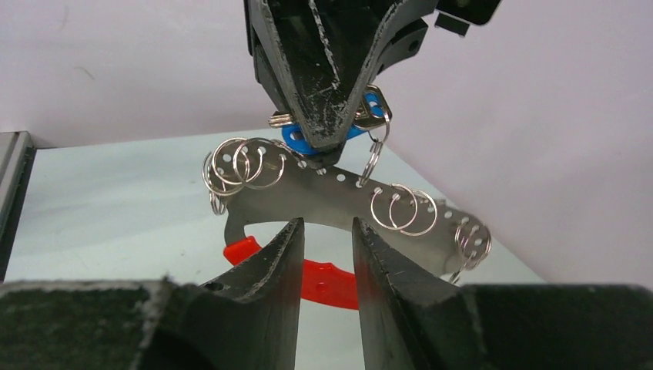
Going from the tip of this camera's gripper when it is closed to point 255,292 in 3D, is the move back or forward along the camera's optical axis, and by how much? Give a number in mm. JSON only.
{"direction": "back", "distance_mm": 81}

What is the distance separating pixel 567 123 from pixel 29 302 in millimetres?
589

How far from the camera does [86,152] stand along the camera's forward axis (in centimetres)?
61.5

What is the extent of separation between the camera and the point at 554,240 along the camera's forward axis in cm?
51.5

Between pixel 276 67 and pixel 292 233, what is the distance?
0.231ft

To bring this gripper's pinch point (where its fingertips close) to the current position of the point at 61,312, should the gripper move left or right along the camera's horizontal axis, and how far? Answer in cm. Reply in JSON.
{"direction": "left", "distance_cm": 2.6}

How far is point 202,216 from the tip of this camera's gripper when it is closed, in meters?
0.43

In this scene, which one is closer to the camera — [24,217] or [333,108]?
[333,108]

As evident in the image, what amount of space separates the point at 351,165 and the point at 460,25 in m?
0.51

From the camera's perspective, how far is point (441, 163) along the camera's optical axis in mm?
691

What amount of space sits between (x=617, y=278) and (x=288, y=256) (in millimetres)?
549

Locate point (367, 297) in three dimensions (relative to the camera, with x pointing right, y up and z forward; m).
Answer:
(0.010, -0.029, 0.086)

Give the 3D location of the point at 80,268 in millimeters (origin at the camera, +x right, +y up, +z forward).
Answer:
(-317, -105, 417)

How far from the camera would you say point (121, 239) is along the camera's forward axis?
46.6 cm

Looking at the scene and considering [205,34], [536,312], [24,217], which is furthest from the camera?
[205,34]

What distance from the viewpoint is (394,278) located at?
0.08 m

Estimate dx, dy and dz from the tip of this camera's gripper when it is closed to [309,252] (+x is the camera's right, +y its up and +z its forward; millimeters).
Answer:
(-29, -83, 353)

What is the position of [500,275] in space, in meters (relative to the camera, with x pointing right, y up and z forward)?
(0.272, -0.142, 0.524)

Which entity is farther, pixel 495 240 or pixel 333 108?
pixel 495 240

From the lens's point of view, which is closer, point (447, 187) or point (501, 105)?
point (501, 105)

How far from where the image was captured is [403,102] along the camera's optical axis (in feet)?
2.50

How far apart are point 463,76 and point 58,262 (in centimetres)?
69.7

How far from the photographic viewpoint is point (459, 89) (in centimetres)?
62.5

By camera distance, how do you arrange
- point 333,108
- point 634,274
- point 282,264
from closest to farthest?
1. point 282,264
2. point 333,108
3. point 634,274

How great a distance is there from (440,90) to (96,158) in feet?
2.19

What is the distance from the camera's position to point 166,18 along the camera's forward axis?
63.6 centimetres

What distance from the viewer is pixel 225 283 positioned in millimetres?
76
